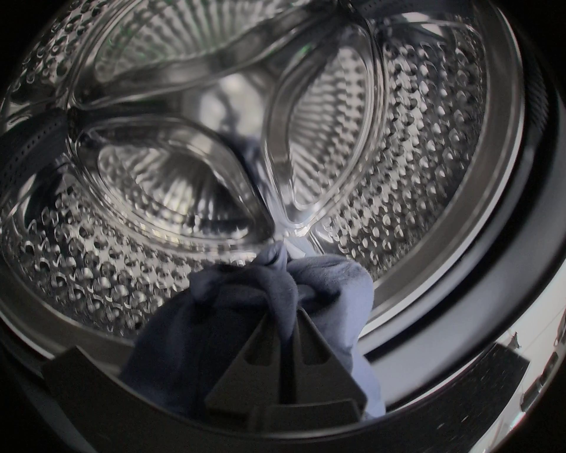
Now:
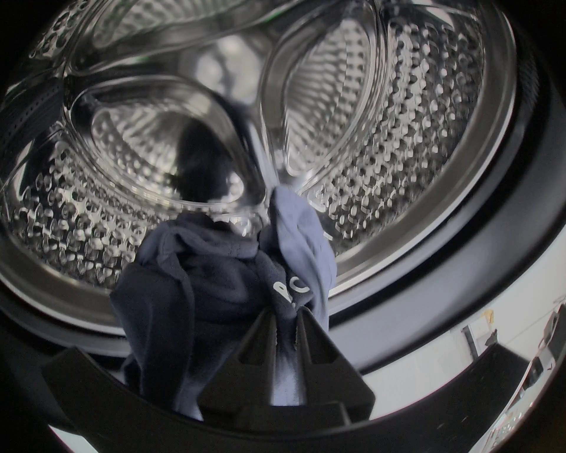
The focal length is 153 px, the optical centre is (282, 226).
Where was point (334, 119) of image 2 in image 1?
[337, 150]
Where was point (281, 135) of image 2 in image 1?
[286, 169]
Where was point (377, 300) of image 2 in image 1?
[402, 339]
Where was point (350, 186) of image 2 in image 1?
[359, 217]
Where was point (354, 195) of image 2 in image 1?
[364, 226]
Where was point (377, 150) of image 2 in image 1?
[383, 179]
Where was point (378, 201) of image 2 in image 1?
[388, 231]
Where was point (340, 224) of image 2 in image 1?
[353, 257]
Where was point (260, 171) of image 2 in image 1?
[267, 207]
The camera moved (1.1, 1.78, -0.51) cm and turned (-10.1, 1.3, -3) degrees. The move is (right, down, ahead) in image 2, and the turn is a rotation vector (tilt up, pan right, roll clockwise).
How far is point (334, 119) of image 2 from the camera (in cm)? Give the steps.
Match in image 1: (337, 150)
Lens distortion: too large to triangulate
Depth by eye ≈ 24.5 cm
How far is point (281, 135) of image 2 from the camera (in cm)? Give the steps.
Match in image 1: (286, 169)
Lens distortion: too large to triangulate
Depth by eye ≈ 23.7 cm
